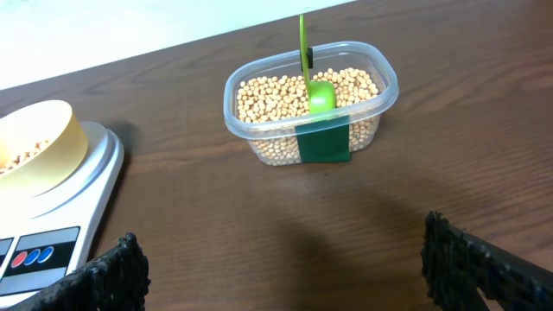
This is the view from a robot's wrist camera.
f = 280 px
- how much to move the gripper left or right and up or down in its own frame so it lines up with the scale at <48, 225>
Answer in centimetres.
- left by 22.7 centimeters, down by 11.0 centimeters
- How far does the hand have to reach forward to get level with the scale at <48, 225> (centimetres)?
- 15.1 centimeters
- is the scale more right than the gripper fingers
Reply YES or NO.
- NO
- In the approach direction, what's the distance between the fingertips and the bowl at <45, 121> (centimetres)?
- 24.7 centimeters
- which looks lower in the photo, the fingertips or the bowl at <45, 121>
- the fingertips
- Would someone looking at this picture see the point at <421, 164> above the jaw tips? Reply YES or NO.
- YES
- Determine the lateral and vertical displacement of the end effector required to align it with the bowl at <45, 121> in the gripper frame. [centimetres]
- left by 27.8 centimeters, down by 3.2 centimeters
